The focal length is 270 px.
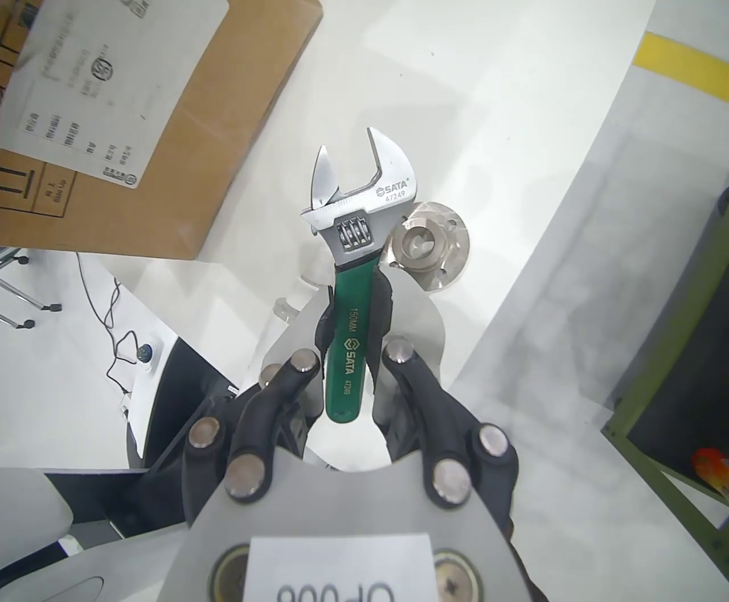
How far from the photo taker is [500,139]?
155 millimetres

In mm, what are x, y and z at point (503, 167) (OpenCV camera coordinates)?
(89, -74, 155)

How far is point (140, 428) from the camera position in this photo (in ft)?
2.362

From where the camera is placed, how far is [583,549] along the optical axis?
634 mm

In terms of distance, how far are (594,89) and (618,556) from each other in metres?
1.087

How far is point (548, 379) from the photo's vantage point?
670mm

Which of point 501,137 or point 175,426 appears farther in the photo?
point 175,426

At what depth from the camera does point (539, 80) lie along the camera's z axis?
0.145m

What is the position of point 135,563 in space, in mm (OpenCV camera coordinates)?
(-370, 460, 419)

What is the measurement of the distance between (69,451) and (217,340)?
224.5 cm

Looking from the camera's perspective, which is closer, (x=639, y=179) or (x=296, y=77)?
(x=296, y=77)

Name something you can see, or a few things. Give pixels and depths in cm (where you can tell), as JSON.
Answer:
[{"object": "round metal flange", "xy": [428, 244], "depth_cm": 15.6}, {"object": "green metal rack", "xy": [671, 398]}]

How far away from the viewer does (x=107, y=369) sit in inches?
53.09

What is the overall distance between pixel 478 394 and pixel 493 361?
0.100 metres

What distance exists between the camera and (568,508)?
65.1 centimetres

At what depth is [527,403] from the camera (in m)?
0.687

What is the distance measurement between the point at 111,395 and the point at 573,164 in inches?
74.54

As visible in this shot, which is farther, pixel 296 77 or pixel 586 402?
pixel 586 402
